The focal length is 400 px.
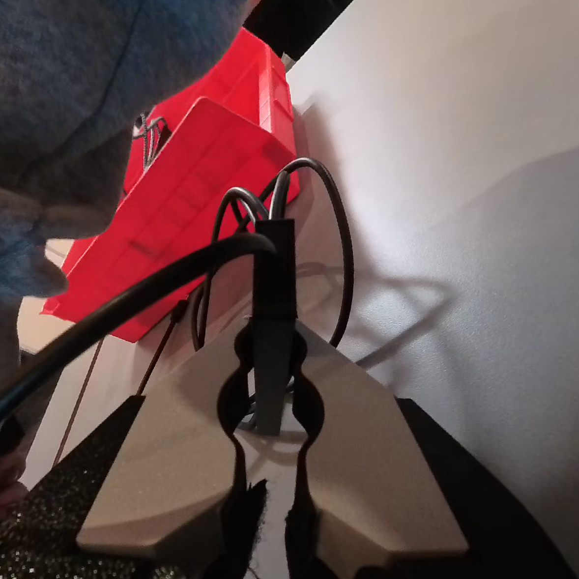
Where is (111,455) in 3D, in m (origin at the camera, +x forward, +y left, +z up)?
(0.073, 0.036, -0.033)

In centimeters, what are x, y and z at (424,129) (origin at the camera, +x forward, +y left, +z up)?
(27.0, -8.1, 9.3)

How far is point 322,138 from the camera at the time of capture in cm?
37.4

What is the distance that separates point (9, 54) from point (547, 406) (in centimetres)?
17.8

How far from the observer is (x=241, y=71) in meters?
0.47

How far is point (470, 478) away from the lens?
72 mm

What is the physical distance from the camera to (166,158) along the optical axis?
301mm

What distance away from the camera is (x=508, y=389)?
0.465ft

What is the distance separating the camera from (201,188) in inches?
12.76

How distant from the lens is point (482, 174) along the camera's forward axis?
21.3 cm

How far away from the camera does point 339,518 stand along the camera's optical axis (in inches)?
2.44

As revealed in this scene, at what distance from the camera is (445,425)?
14.9 centimetres

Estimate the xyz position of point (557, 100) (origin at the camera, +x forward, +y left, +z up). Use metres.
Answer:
(0.207, -0.120, 0.082)
